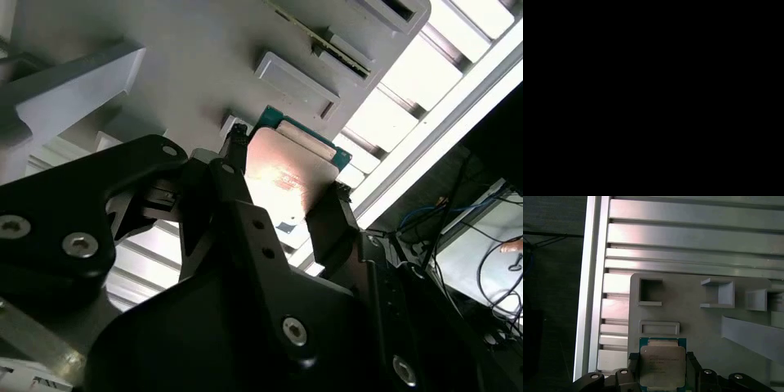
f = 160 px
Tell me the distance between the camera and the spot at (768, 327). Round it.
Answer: 15 centimetres.
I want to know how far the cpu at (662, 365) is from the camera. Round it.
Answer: 15 centimetres.
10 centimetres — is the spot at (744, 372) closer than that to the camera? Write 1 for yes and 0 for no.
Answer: 0
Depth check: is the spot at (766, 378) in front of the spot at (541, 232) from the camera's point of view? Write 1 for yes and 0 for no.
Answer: 1
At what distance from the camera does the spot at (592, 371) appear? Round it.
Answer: 25 centimetres.
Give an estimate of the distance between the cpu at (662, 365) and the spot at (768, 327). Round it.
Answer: 10 centimetres.
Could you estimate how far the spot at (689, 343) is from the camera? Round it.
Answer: 24 centimetres.
